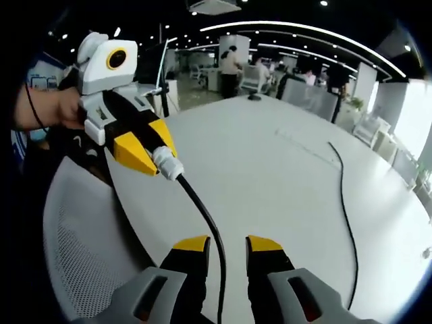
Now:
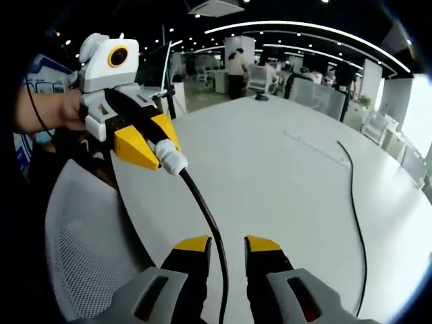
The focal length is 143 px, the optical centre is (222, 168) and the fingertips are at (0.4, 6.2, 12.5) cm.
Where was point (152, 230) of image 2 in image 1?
[148, 229]
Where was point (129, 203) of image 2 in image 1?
[126, 202]
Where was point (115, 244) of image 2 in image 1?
[113, 242]
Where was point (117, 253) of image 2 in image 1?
[114, 251]
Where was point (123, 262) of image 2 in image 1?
[121, 260]
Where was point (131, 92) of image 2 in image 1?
[129, 94]
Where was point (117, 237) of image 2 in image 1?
[113, 235]
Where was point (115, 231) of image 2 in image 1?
[111, 228]
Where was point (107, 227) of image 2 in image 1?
[104, 225]
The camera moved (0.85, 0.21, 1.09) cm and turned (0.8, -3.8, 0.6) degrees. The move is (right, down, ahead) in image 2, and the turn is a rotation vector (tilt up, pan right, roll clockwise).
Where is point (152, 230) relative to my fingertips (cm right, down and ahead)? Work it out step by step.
Match in image 1: (148, 229)
Lens distortion: too large to triangulate
Estimated depth ≈ 23.4 cm
Right of the camera ≈ -13.6 cm
Down from the camera ≈ 12.1 cm
From the fingertips = (right, down, depth) - fingertips = (-13.6, 12.1, 23.4) - (0.4, 6.2, 12.5) = (-14.0, 5.9, 10.9) cm
Is that point where the fingertips would close? no
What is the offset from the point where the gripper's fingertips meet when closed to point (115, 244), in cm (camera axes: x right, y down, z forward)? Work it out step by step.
Match in image 1: (113, 242)
Lens distortion: noticeable, but triangulation still works here
Without the rotation = (113, 242) rotated by (-0.8, 3.8, -0.6) degrees = (127, 242)
Disparity in x = 127 - 115 = 12 px
Pixels from centre = 127 - 222 = -95 px
Depth = (focal length × move right - pixels from centre × move ahead) / disparity = (143 × 0.85 - (-95) × 1.09) / 12 = (121.55 - (-103.55)) / 12 = 225.1 / 12 = 18.8 cm
Right of the camera ≈ -20.6 cm
Down from the camera ≈ 14.8 cm
From the fingertips = (right, down, depth) - fingertips = (-20.6, 14.8, 18.8) - (0.4, 6.2, 12.5) = (-21.0, 8.6, 6.3) cm
Is that point where the fingertips would close? no
